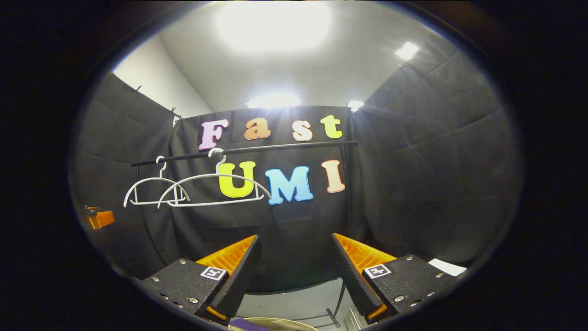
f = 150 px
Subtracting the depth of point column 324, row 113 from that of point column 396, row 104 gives -56.6 centimeters.
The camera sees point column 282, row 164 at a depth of 107.5 centimeters.
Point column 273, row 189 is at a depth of 100.9 centimeters.
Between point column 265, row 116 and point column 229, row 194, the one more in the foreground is point column 229, row 194.
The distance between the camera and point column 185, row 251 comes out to 74.2 centimeters.
